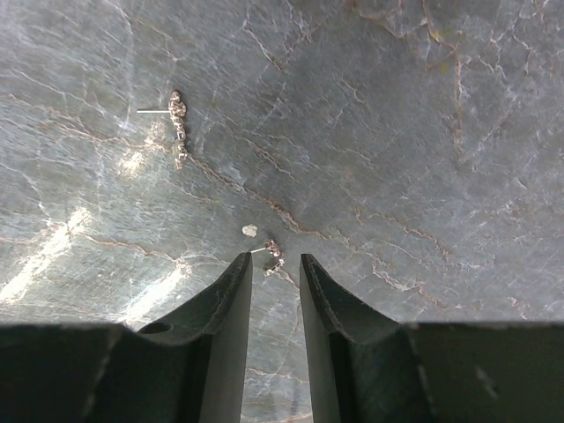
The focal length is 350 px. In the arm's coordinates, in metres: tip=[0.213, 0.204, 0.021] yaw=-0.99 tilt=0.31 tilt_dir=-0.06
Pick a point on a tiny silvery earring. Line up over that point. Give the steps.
Tiny silvery earring: pixel (177, 107)
Spot straight below the gripper: (270, 241)
Offset right in the picture ≈ -0.030 m
Offset up in the picture ≈ 0.067 m
Picture right, in the arm's axes = (cos(yaw), sin(yaw)) = (cos(-0.99), sin(-0.99)) = (0.549, -0.836)
Picture up, in the arm's axes = (-sin(yaw), cos(yaw)) = (0.836, 0.549)
Move = offset right × picture right + offset up × picture up = -0.030 × (0.549, -0.836) + 0.067 × (0.836, 0.549) = (0.040, 0.062) m
Goal = tip + move = (0.213, 0.204) + (0.040, 0.062) = (0.253, 0.266) m
Length of the move = √(0.040² + 0.062²) = 0.074 m
Already lined up (within 0.02 m)? 0.074 ≥ 0.02, so no
